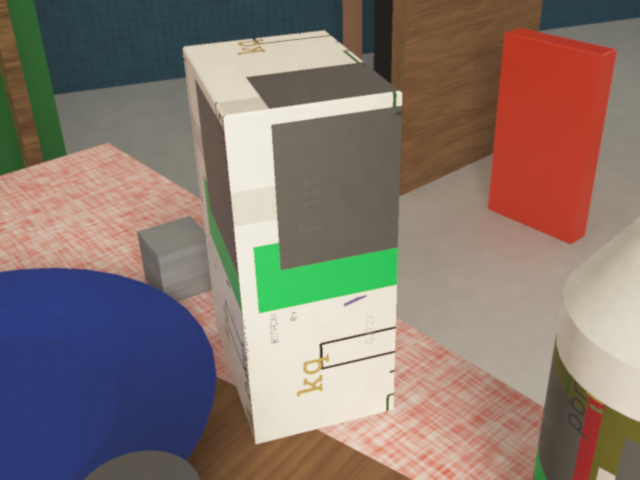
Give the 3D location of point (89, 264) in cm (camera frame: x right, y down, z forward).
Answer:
(-14.7, 1.6, 48.1)

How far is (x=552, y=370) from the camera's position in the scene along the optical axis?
243 mm

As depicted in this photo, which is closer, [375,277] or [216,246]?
[375,277]

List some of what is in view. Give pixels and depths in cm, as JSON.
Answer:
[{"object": "cube", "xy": [176, 258], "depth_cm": 43.0}]

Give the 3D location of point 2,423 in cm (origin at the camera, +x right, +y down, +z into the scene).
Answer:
(-14.9, 8.6, 35.4)

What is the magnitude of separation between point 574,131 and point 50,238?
5.781 feet

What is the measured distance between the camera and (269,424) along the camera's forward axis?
34.0 centimetres

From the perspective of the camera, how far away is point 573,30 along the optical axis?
13.276ft

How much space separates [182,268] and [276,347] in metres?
0.133

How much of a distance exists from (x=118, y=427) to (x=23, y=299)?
0.401ft

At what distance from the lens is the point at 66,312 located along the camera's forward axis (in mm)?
420

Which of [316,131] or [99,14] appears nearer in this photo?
[316,131]

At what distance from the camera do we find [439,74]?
235.2cm

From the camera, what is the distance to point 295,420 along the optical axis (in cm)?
34.3

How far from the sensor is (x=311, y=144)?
0.913 ft

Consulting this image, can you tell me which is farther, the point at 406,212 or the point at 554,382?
the point at 406,212

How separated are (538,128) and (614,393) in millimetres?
1998

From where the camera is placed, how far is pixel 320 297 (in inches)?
12.36
